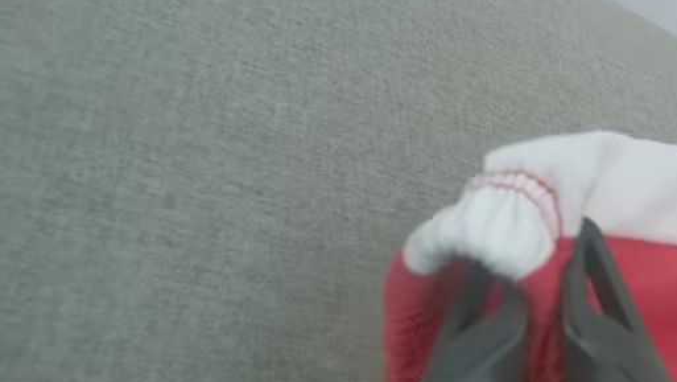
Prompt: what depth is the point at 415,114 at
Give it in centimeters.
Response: 20.0 cm

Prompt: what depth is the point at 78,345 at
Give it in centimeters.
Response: 12.6 cm

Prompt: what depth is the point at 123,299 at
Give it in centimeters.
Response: 13.3 cm

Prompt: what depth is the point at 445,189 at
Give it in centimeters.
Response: 18.7 cm

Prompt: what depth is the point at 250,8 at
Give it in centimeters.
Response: 19.4 cm

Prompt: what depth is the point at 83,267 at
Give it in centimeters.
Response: 13.3 cm

